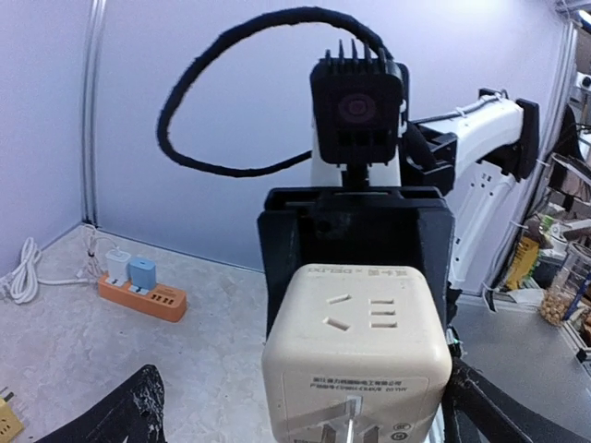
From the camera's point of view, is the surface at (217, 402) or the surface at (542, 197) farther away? The surface at (542, 197).
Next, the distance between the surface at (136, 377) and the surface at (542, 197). 798 millimeters.
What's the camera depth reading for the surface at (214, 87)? 598 millimeters.
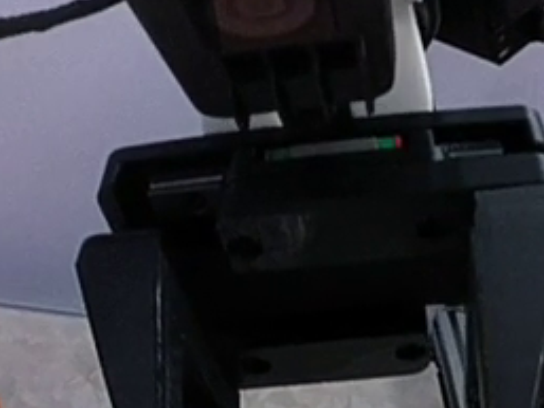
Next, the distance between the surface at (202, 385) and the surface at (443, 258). 59 millimeters.
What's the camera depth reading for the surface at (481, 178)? 144 millimeters.
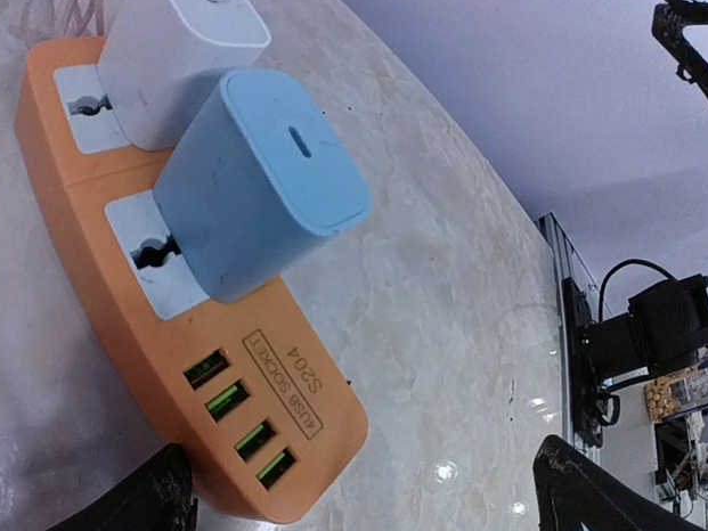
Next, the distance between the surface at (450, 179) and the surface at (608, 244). 383 millimeters.
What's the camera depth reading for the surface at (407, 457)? 167 millimeters.
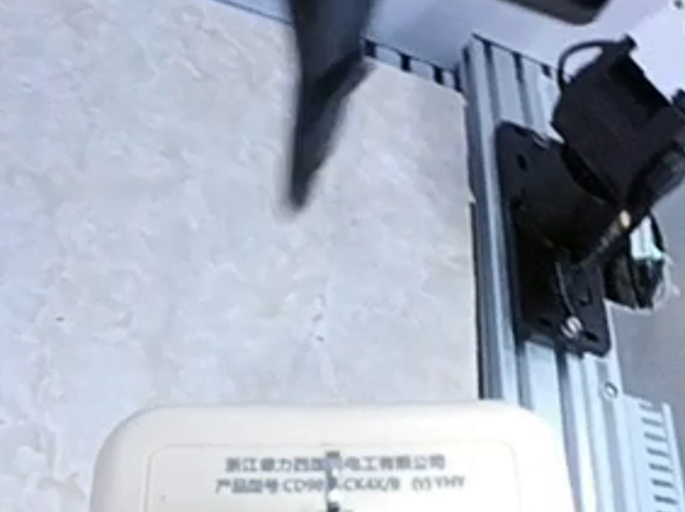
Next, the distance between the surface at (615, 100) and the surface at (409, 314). 172 millimeters.
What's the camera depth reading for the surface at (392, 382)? 457 millimeters.
